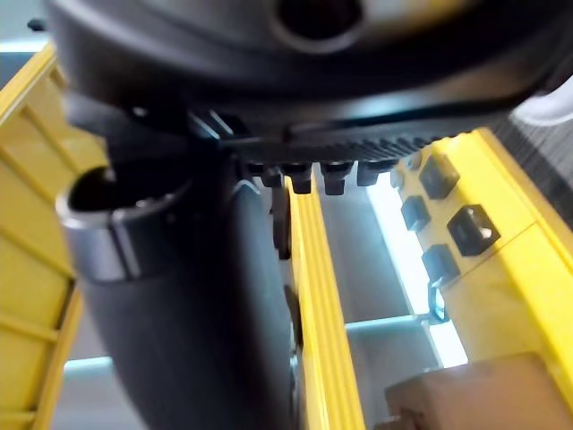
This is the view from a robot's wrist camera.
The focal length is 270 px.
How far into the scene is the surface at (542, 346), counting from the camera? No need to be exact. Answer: 57 centimetres
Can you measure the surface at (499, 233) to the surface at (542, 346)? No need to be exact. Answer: 25 centimetres
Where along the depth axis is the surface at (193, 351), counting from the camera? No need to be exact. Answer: 6 centimetres
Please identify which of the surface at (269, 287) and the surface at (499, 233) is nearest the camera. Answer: The surface at (269, 287)
